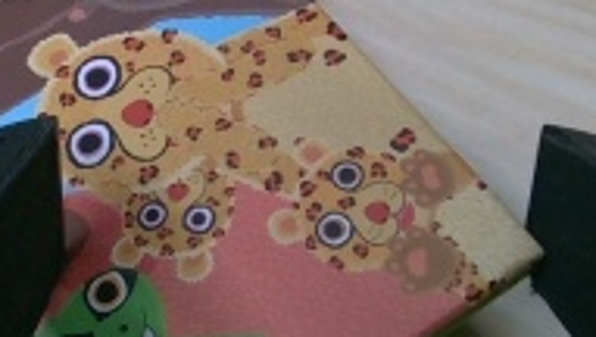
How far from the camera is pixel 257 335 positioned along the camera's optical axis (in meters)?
0.090

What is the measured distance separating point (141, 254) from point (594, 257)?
0.190ft

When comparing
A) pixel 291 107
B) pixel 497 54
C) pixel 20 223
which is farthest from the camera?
pixel 497 54

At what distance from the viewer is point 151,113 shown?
109 mm

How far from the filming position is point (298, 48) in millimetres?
113

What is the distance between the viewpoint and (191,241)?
0.316 ft

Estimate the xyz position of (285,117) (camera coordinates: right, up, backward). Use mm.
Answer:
(-2, 8, -104)

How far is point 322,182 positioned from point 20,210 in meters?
0.042

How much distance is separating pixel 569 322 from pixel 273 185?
42 millimetres

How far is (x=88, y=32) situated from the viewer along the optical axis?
0.402ft

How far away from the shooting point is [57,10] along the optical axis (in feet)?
0.418

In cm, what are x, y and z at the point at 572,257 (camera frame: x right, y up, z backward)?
(3.4, -1.1, -8.9)

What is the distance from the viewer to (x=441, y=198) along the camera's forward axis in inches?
3.81

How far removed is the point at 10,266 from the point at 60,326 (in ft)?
0.072

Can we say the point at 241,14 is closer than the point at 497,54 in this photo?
Yes

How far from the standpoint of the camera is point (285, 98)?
0.107 meters

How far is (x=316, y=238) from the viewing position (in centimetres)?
9.5

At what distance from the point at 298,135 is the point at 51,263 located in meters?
0.040

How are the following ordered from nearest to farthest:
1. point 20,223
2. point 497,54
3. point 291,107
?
point 20,223 < point 291,107 < point 497,54

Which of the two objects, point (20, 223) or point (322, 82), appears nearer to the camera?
point (20, 223)

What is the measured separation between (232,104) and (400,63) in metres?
0.053

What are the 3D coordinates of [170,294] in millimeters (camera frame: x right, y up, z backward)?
(-18, -17, -93)

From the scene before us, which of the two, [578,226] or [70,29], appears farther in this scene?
[70,29]
